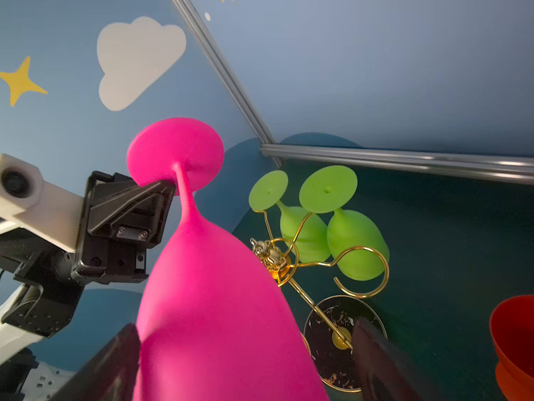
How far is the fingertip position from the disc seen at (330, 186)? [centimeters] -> The gap between the jaw tips and the disc seen at (330, 186) is about 25.9 cm.
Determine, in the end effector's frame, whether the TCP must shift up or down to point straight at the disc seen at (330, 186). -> To aim directly at the disc seen at (330, 186), the end effector must shift, in its own frame, down.
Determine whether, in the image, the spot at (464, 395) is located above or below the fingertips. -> In the image, the spot at (464, 395) is below the fingertips.
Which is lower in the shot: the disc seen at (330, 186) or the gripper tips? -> The gripper tips are lower in the shot.
